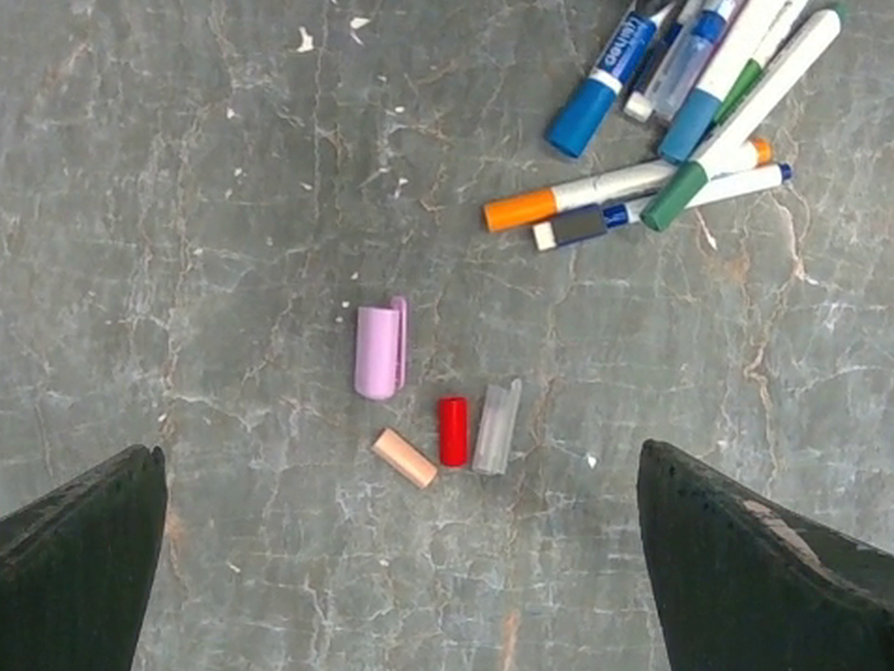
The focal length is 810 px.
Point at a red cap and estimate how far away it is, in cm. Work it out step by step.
Pixel: (452, 403)
Endpoints: (452, 398), (452, 465)
Apparent span = 465 − 398 = 67 px
Physical span ≈ 3.1 cm
Distance = focal length × physical span / apparent span = 810 × 3.1 / 67 = 37.5 cm
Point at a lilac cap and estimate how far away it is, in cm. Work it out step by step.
Pixel: (381, 323)
Endpoints: (378, 400), (383, 308)
Apparent span = √((383 − 378)² + (400 − 308)²) = 92 px
Physical span ≈ 4.0 cm
Distance = focal length × physical span / apparent span = 810 × 4.0 / 92 = 35.2 cm
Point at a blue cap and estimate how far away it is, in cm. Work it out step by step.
Pixel: (580, 117)
Endpoints: (559, 151), (601, 84)
Apparent span = √((601 − 559)² + (151 − 84)²) = 79 px
Physical span ≈ 3.2 cm
Distance = focal length × physical span / apparent span = 810 × 3.2 / 79 = 32.8 cm
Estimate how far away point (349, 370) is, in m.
0.372
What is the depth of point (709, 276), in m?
0.357
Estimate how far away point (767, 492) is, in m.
0.363
